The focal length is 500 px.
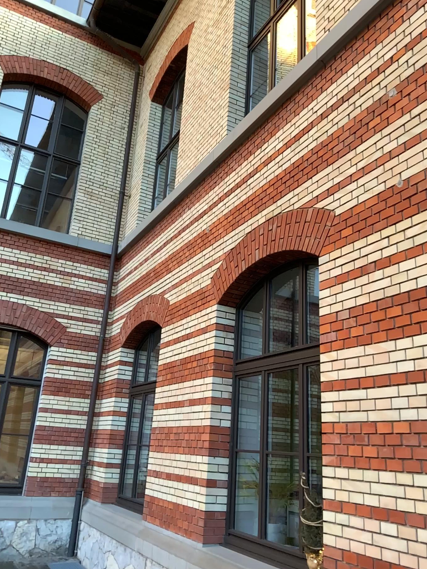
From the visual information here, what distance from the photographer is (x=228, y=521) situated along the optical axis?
4.65 m

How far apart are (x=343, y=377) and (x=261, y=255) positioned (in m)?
1.68

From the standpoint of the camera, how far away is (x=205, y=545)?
189 inches

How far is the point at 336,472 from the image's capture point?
3.33 m

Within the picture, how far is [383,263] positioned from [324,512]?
5.60 ft

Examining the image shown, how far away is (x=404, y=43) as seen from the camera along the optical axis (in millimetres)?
3554

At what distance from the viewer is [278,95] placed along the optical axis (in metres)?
4.77

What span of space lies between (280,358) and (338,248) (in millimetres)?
1289

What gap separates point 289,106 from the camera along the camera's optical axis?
485cm

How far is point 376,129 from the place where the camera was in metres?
3.67

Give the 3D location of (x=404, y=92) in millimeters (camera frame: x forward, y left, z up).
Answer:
(3471, -1347, 1356)

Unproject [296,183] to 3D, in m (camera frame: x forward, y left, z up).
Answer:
(4.54, -0.77, 0.93)

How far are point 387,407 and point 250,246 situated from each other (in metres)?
2.28

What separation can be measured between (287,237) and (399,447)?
2.12 meters

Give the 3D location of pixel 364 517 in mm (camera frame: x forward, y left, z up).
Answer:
(3041, -916, -1410)

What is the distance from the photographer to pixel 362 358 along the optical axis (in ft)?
10.9

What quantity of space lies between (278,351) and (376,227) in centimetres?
163

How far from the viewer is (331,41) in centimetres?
429
